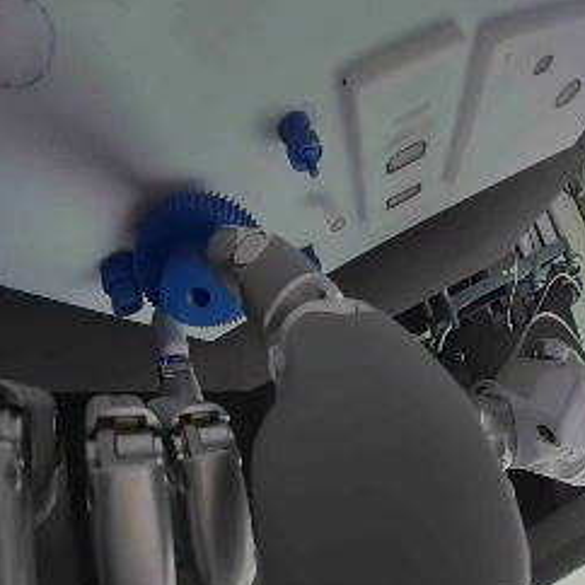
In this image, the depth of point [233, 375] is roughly 460 millimeters.
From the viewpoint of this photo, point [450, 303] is 1290 millimeters away.
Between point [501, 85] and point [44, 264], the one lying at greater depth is point [501, 85].
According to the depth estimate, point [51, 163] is 86 millimeters from the camera.
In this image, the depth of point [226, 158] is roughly 128 millimeters.
